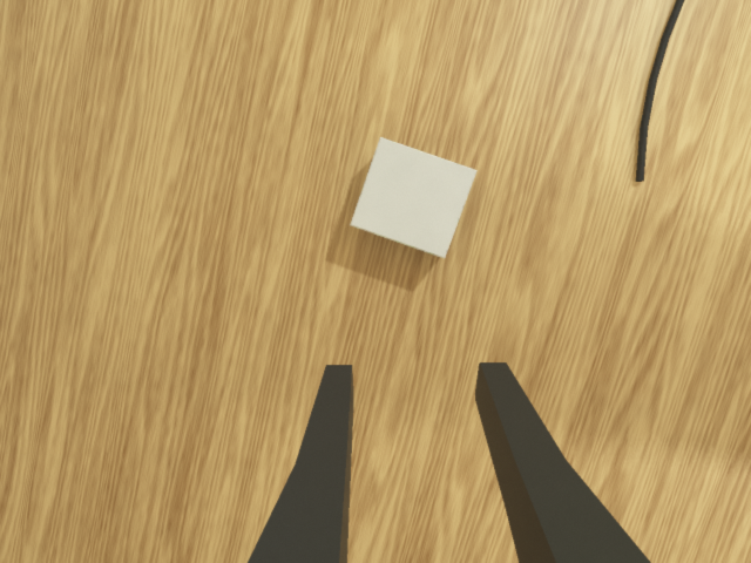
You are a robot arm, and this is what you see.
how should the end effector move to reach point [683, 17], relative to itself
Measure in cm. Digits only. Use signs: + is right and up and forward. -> [18.1, 8.9, 22.7]
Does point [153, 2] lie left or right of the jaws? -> left
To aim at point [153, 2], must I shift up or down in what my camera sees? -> up
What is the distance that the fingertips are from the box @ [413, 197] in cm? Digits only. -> 16.8
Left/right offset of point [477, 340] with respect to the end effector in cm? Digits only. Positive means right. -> 6.0
